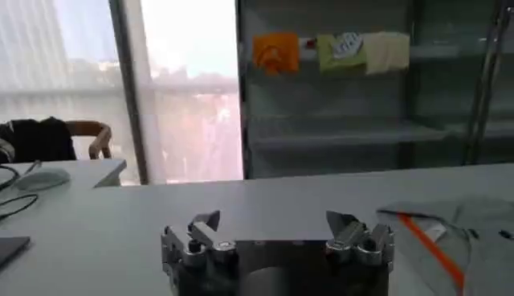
Check whether the width of the fabric at (275, 47) is under 20 inches. yes
So how far away from us is the grey cloth at (483, 255) in this picture? [inches] Just the number. 12.8
